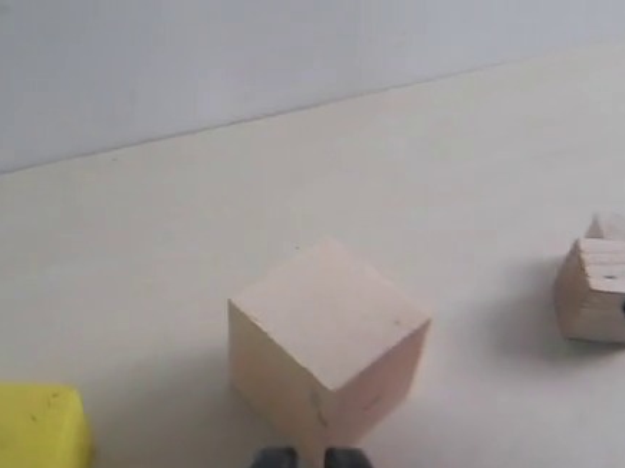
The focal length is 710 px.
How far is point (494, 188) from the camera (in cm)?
58.3
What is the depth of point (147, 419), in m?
0.413
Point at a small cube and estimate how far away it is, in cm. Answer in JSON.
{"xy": [328, 338], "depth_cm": 36.3}
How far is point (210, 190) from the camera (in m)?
0.555
